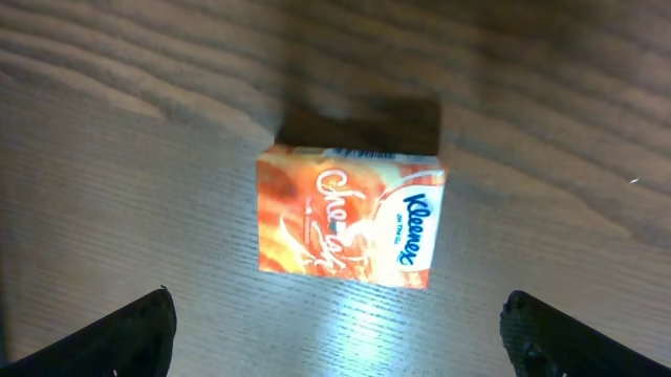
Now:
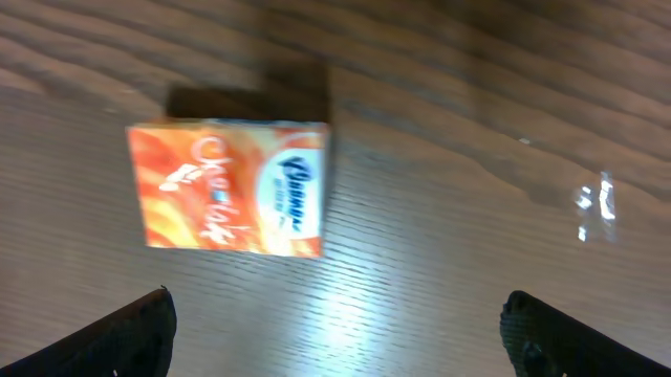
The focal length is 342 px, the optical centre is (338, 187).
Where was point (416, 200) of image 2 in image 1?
[513, 234]
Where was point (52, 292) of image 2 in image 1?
hidden
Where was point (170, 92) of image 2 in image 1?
[281, 120]
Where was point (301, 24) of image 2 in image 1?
[416, 59]
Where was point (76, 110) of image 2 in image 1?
[191, 134]
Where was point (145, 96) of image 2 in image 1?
[257, 124]
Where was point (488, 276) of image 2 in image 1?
[579, 314]
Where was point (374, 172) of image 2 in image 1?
[474, 204]
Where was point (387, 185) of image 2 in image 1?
[485, 218]
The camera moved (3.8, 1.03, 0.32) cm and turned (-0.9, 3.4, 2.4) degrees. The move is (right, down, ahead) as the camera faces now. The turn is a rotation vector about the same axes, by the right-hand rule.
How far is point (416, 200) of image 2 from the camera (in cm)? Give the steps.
Same point in image 1: (513, 234)
Lens distortion: small
Corrected for the turn = (513, 234) rotated by (0.9, -3.4, -2.4) degrees = (489, 221)
Disparity in x = 489 - 416 = 73 px
Pixels from centre = 489 - 338 = 151 px
Depth = (focal length × move right - pixels from centre × move ahead) / disparity = (342 × 3.8 - 151 × 0.32) / 73 = (1299.6 - 48.32) / 73 = 1251.28 / 73 = 17.1 cm
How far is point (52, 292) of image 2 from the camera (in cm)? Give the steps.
Same point in image 1: hidden, so can't triangulate
Depth by eye ≈ 17.2 cm
